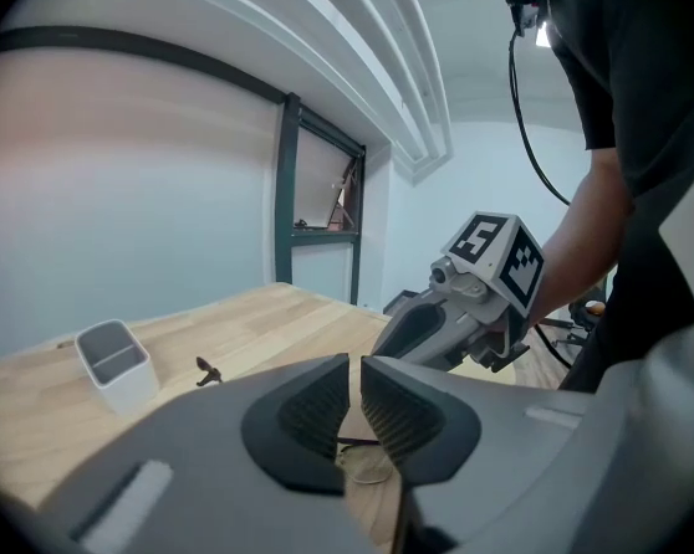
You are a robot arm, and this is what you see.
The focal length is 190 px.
Report the depth difference of point 488,183 with respect to point 263,311. A rough figure will do. Tell me briefly.
The difference in camera distance, point 488,183 minus point 263,311, is 1.3 meters.

Range to point 272,185? A rough figure will do. Tell me briefly.
Relative to the camera, point 272,185 sits at a depth of 1.0 meters.

Depth difference? point 471,174 vs. point 300,121. A rough figure will do. Tell me briefly.
With point 300,121 set to zero depth, point 471,174 sits at 0.9 meters.

Compute the depth of point 465,180 in camera coordinates. A rough figure will do. Tell me briefly.
Point 465,180 sits 2.0 meters from the camera.

Estimate the camera's range to point 341,180. A rough figure will do. Tell me briefly.
Point 341,180 sits 1.7 meters from the camera.

What is the distance between point 341,180 and point 263,311, measured point to point? A rough figure will do. Tell me briefly.
The straight-line distance between point 341,180 and point 263,311 is 1.6 meters.

I'd like to know the distance between point 465,180 and point 471,174. A rough figure will do. Tell me briefly.
A string stretched from point 465,180 to point 471,174 would measure 0.1 meters.

